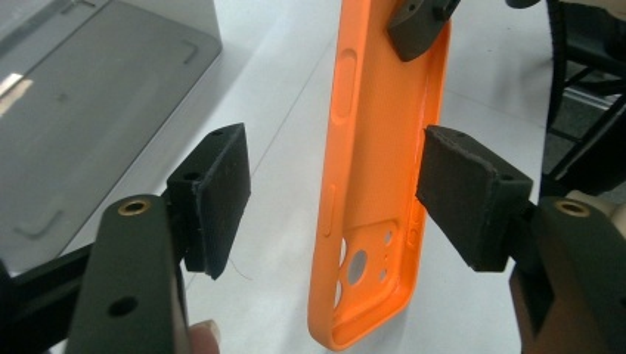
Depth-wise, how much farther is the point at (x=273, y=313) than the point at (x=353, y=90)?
approx. 0.090 meters

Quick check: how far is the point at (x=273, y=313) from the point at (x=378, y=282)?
approx. 0.069 meters

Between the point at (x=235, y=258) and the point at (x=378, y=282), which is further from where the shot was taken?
the point at (x=235, y=258)

